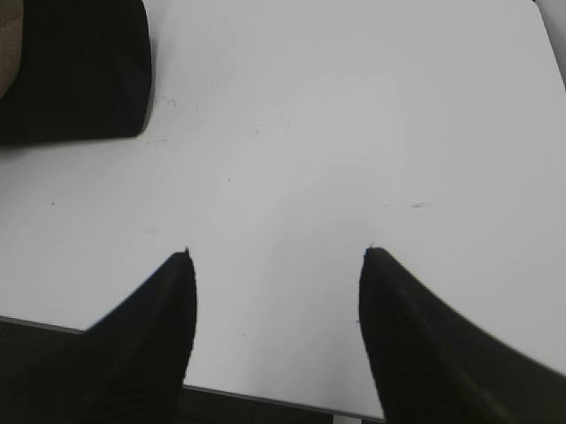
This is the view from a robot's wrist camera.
Q: Of the two, point [310, 205] and point [530, 113], which one is farther back? Use a full sentence.
A: Of point [310, 205] and point [530, 113], the one with the larger depth is point [530, 113].
Q: What distance is point [3, 305] from the camera at? Use a full sentence.
A: Along the camera's viewing axis, point [3, 305] is 329 mm out.
Q: Compute the depth of point [76, 162] in camera coordinates. Use a full sentence.
A: The camera is separated from point [76, 162] by 399 mm.
Q: Is point [427, 304] in excess of 170 mm from the lens?
A: No.
